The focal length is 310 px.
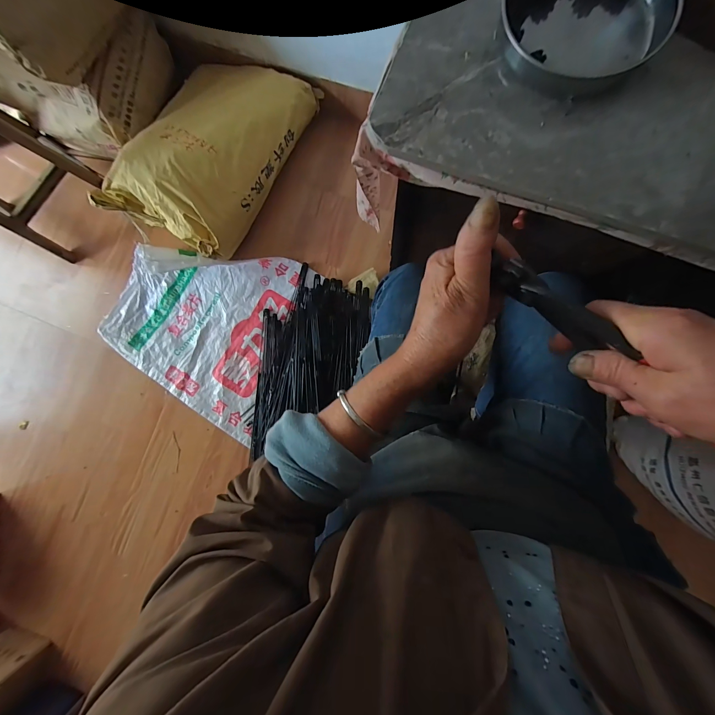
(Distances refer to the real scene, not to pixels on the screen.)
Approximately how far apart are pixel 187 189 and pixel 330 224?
1.496 ft

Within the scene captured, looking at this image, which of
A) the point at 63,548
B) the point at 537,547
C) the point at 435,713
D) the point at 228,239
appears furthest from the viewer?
the point at 63,548

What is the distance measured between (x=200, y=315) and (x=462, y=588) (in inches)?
46.62

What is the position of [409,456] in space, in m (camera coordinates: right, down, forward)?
(0.063, 0.122, 0.381)

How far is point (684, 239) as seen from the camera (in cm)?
27.5

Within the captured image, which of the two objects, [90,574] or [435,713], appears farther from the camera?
[90,574]

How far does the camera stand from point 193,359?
3.662 feet

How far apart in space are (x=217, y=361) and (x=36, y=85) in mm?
1061

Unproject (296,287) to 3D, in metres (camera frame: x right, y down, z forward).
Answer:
(-0.220, -0.249, 1.109)

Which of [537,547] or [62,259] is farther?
[62,259]

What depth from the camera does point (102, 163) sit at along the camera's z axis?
131.9 centimetres

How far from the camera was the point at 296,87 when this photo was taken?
3.307ft

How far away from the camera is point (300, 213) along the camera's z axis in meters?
1.135

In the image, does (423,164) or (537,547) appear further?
(423,164)

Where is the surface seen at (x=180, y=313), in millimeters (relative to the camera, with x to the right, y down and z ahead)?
(-652, -164, 1145)

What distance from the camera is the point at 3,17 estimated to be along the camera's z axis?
0.737 m

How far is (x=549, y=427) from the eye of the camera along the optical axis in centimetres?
41.4

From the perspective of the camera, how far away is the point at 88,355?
1.170 metres

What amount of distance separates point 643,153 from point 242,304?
3.526 feet

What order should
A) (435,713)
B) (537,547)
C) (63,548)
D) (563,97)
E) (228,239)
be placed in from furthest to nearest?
(63,548) → (228,239) → (563,97) → (537,547) → (435,713)

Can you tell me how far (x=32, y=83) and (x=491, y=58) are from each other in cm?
150.9

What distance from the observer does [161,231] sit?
1.151 meters

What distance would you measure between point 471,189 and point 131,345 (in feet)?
4.159
